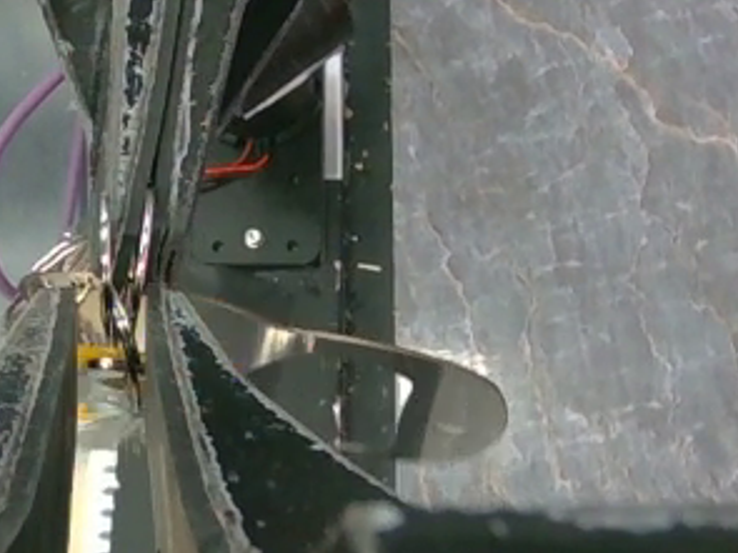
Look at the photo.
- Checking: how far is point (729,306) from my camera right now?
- 57.6 centimeters
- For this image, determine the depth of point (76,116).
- 61.7 centimeters
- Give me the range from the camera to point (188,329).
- 12.4 centimeters
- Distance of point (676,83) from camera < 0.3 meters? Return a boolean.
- False
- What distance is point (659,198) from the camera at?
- 59.4 centimeters
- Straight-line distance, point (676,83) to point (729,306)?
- 12.3 centimeters
